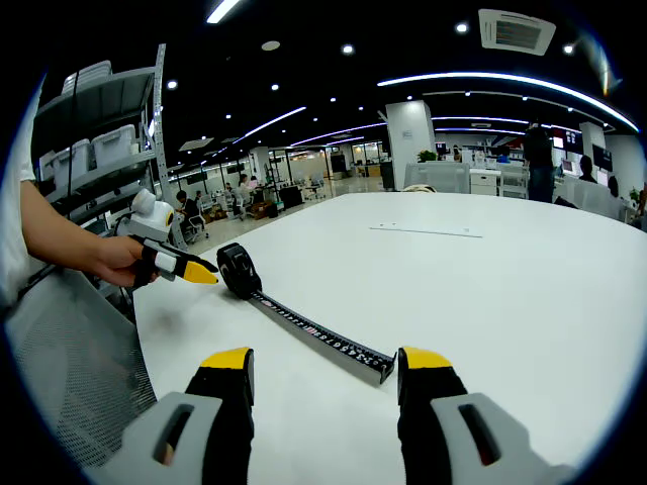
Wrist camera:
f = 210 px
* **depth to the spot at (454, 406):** 5 centimetres.
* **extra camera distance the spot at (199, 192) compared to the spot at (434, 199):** 421 centimetres.
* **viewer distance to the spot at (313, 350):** 22 centimetres.
